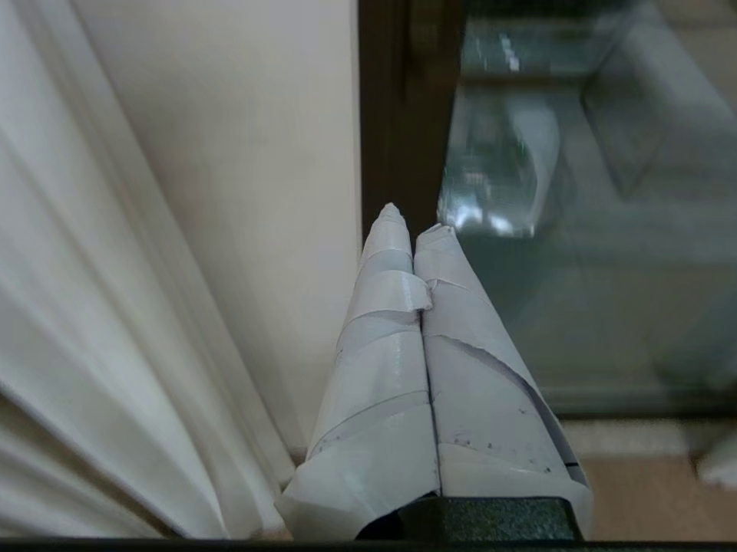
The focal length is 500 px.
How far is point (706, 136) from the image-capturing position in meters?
0.602

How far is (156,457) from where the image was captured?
61.0 centimetres

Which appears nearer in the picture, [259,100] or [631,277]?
[259,100]

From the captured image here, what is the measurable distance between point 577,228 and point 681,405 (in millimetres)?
855

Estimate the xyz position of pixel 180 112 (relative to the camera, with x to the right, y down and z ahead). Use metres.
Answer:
(-0.154, -0.134, 0.414)

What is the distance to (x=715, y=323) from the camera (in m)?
1.013

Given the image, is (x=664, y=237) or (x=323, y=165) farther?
(x=664, y=237)

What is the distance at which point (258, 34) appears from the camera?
0.372 m

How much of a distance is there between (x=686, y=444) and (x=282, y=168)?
130.5 centimetres

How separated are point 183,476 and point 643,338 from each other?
93.4 cm

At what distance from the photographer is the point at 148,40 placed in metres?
0.370

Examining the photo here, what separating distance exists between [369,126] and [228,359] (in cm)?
38.9

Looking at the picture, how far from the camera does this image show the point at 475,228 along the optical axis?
2.412 ft

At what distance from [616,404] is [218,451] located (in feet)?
3.398

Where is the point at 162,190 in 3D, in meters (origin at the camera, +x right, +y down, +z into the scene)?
(-0.198, -0.082, 0.483)

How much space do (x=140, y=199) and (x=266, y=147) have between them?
12.2cm

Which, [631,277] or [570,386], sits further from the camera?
[570,386]

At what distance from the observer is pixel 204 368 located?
23.13 inches

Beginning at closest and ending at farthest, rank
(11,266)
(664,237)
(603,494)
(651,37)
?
1. (11,266)
2. (651,37)
3. (664,237)
4. (603,494)

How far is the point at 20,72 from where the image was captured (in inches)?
11.31

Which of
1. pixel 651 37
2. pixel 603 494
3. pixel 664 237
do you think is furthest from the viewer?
pixel 603 494

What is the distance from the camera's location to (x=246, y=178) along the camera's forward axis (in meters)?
0.472

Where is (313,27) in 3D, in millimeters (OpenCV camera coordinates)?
(-40, -182, 369)
